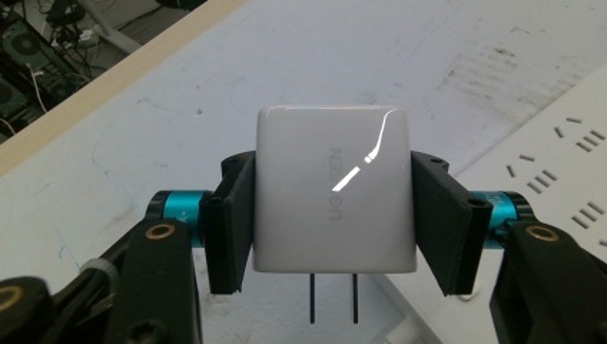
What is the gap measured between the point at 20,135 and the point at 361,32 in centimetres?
37.0

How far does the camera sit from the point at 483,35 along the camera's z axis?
0.28m

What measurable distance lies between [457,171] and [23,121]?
4.904ft

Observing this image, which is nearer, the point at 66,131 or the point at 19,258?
the point at 19,258

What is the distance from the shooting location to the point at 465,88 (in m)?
0.25

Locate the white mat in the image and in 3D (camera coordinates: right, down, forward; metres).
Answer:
(143, 108), at (-0.152, -0.061, 0.294)

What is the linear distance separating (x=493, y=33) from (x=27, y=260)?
1.386ft

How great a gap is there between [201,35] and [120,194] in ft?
0.64

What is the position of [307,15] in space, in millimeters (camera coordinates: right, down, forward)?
(3, -167, 329)

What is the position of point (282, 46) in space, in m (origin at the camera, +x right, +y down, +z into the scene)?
(-0.021, -0.125, 0.309)

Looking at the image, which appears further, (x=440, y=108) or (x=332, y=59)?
(x=332, y=59)

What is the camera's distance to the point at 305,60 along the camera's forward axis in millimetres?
294

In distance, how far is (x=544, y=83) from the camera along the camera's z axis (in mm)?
240

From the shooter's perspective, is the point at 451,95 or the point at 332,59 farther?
the point at 332,59

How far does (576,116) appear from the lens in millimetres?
188

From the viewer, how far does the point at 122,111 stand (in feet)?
0.97

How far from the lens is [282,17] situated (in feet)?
1.09

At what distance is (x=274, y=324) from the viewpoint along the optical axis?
7.22 inches
